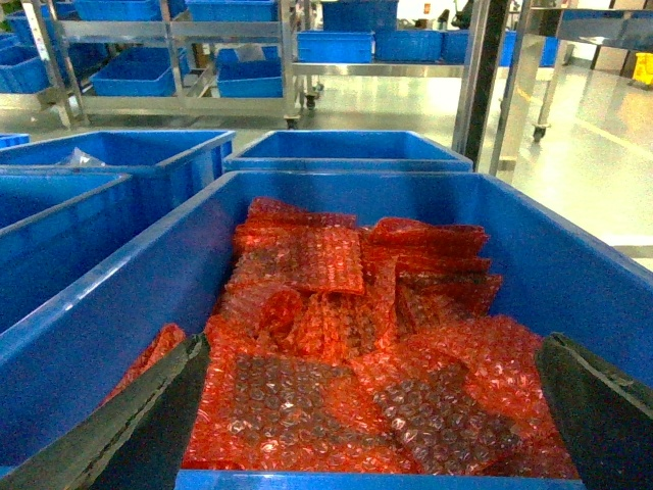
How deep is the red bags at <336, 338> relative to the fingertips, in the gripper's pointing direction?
17.8 centimetres
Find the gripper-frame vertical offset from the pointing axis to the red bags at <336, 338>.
down: 15.8 centimetres
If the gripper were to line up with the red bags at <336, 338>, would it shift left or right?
left
